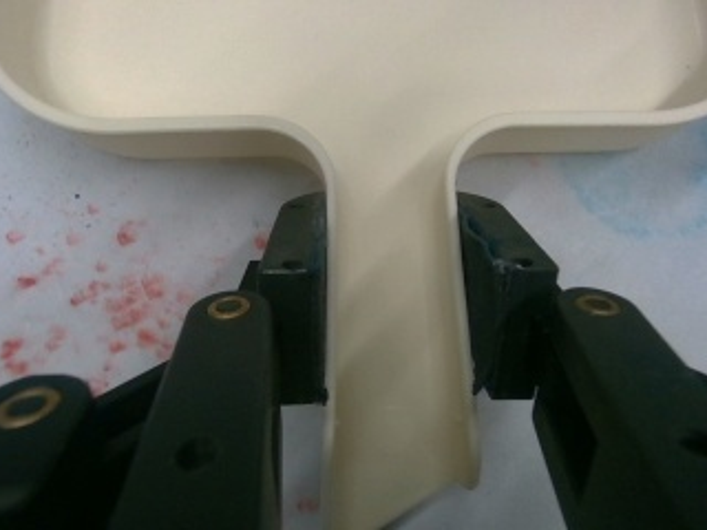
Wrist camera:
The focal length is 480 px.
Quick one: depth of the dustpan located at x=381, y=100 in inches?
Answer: 4.3 inches
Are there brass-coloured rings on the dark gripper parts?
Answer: Yes, there are brass-coloured rings on the dark gripper parts.
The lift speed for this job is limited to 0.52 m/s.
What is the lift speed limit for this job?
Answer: The lift speed limit is 0.52 m/s.
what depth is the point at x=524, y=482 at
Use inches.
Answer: 4.1 inches
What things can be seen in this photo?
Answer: A cream-coloured dustpan-like scoop, two dark gripper fingers, and a white surface with red and blue marks are in view.
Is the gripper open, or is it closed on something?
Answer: Closed on the cream handle
